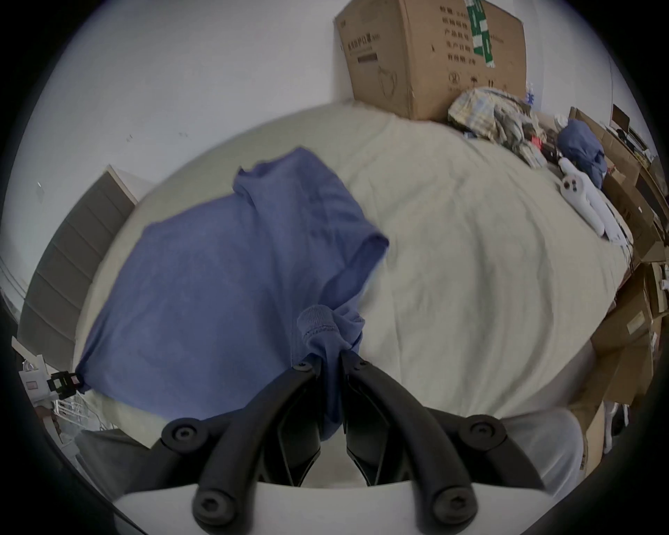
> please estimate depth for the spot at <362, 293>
17.1 cm.
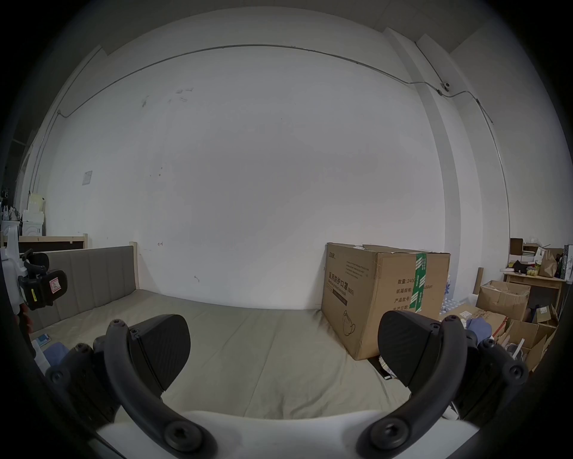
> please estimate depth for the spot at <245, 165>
114.5 cm.
